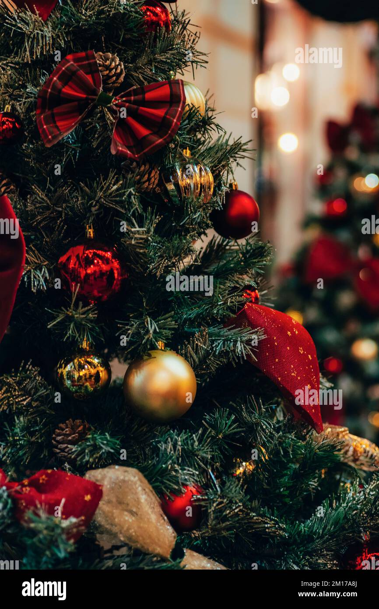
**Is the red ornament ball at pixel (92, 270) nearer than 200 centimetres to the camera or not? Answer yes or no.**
yes

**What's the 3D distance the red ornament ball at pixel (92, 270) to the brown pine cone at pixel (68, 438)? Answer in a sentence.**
The distance from the red ornament ball at pixel (92, 270) to the brown pine cone at pixel (68, 438) is 18 centimetres.

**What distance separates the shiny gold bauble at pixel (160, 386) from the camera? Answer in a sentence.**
In this image, the depth of the shiny gold bauble at pixel (160, 386) is roughly 91 centimetres.

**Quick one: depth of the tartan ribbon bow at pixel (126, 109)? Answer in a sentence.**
Relative to the camera, the tartan ribbon bow at pixel (126, 109) sits at a depth of 92 centimetres.

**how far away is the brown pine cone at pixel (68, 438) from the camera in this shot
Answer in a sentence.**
Relative to the camera, the brown pine cone at pixel (68, 438) sits at a depth of 92 centimetres.

